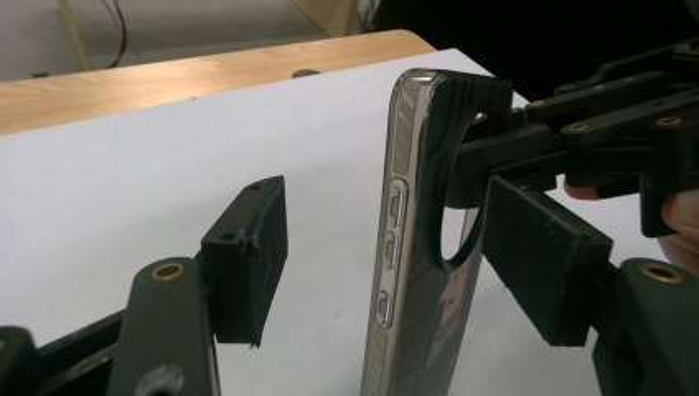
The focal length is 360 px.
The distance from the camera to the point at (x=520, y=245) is 85 millimeters.
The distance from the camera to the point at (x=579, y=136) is 109 millimeters.
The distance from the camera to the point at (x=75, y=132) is 289 millimeters.
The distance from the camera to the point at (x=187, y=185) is 279 millimeters.
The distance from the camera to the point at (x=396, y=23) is 1452 millimeters.
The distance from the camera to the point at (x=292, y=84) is 395 millimeters.
